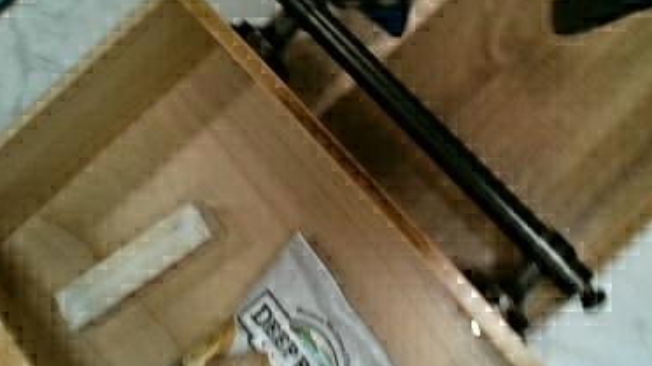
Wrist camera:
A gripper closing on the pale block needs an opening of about 3.0 cm.
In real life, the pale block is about 11.9 cm long.
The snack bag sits 35.8 cm from the camera.
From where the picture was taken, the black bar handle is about 34.3 cm away.
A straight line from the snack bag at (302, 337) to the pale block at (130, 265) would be 13.2 cm long.
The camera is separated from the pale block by 38.0 cm.
